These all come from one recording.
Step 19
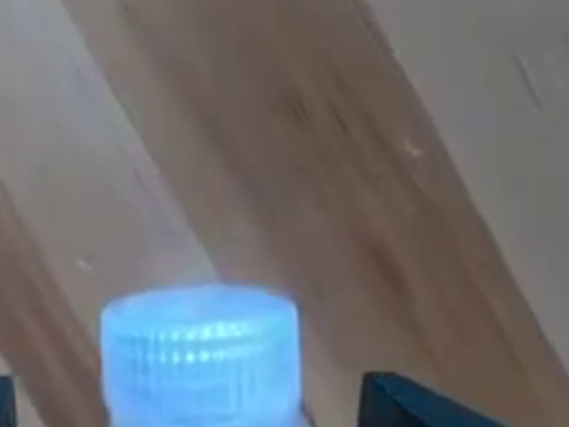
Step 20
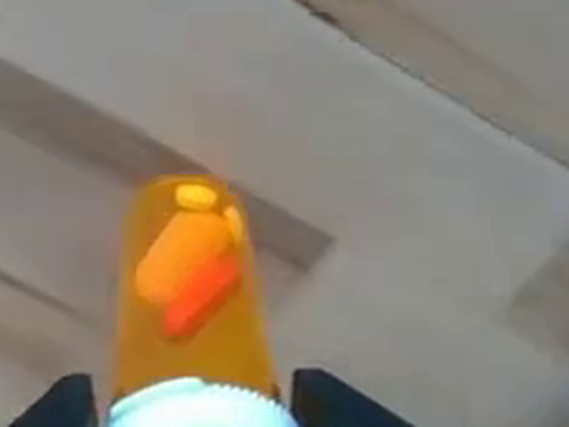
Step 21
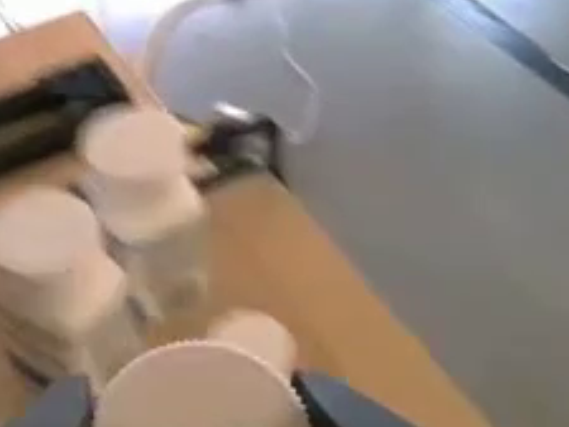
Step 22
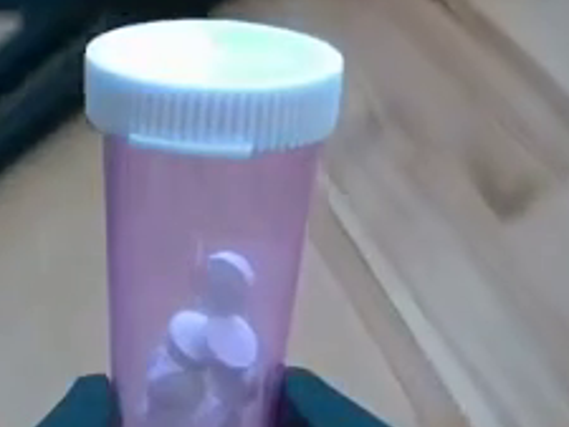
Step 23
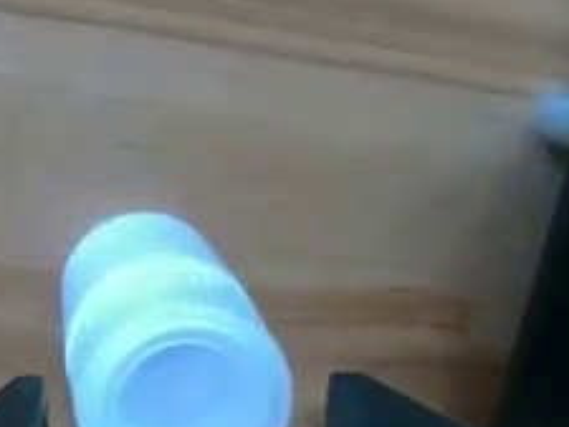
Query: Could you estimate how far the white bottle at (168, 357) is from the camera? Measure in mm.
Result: 116 millimeters.
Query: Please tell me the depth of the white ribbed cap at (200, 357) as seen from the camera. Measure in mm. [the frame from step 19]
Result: 118 millimeters.
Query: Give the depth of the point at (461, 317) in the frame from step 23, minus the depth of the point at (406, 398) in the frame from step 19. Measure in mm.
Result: 101 millimeters.
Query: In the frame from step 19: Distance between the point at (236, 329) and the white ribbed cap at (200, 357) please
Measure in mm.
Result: 7 millimeters.
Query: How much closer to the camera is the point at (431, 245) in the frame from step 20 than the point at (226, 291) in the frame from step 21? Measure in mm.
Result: 184 millimeters.
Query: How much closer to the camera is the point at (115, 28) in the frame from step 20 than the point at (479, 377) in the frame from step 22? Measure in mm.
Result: 123 millimeters.
